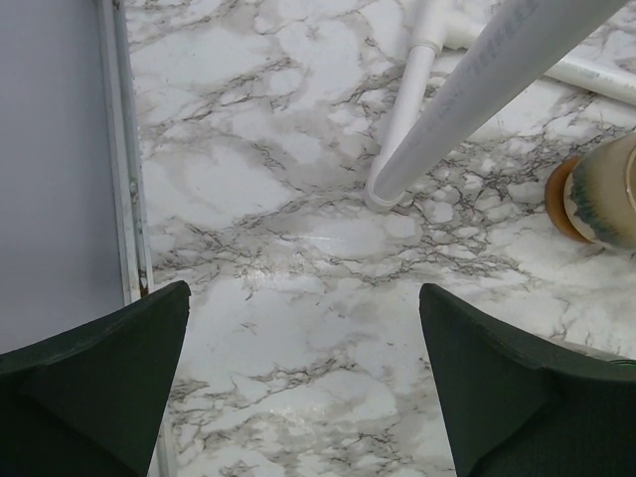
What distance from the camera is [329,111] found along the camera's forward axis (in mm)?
398

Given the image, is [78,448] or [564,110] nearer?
[78,448]

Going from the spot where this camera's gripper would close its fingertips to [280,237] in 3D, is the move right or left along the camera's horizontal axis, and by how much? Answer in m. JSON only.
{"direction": "left", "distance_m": 0.033}

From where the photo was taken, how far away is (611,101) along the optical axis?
0.405m

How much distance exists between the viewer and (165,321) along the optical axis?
0.417 feet

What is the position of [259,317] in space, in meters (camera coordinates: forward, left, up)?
(0.377, 0.059, -0.072)

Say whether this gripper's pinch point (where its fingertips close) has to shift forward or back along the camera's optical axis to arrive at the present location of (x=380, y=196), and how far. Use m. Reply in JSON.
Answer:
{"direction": "forward", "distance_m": 0.183}

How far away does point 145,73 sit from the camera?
39.8 cm

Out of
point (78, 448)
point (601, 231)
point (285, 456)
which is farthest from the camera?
point (285, 456)

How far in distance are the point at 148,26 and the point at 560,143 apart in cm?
44.6

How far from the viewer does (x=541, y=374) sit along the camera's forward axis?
0.224 ft

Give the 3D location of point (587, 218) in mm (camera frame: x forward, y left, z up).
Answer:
(333, -231, 22)

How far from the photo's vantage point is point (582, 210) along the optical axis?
13.22 inches

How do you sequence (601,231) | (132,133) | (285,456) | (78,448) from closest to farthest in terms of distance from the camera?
(78,448)
(601,231)
(285,456)
(132,133)

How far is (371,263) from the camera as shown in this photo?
1.261 ft

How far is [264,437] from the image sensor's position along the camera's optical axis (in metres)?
0.367

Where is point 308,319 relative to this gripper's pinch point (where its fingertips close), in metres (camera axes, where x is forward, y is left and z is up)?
(0.229, 0.006, -0.055)

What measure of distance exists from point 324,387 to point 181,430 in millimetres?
142

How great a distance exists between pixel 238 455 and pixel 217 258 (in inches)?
7.38

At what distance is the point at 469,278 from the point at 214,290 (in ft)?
0.824

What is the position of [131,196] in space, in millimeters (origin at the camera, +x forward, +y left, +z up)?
(400, 196, 49)

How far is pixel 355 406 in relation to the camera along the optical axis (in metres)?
0.371

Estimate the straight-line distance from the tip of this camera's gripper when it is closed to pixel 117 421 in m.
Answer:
0.073

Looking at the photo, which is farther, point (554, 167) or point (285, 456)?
point (554, 167)

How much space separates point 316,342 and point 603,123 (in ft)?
1.224

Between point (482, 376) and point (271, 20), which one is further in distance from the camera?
point (271, 20)

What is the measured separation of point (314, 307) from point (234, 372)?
0.323ft
